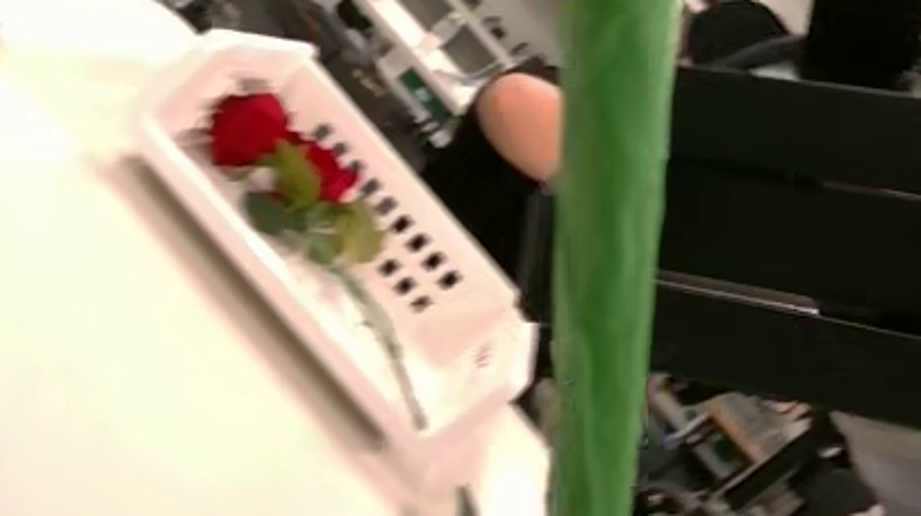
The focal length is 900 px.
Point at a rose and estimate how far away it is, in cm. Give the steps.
Pixel: (239, 130)
Edge pixels: (210, 130), (294, 130)
Size in the image = 294 - 210 = 84 px
True size: about 7.4 cm
Depth = focal length * true size / size in the image = 900 * 7.4 / 84 = 79.3 cm
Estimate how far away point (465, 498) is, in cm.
67.7
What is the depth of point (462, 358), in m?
0.88
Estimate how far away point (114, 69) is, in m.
0.80
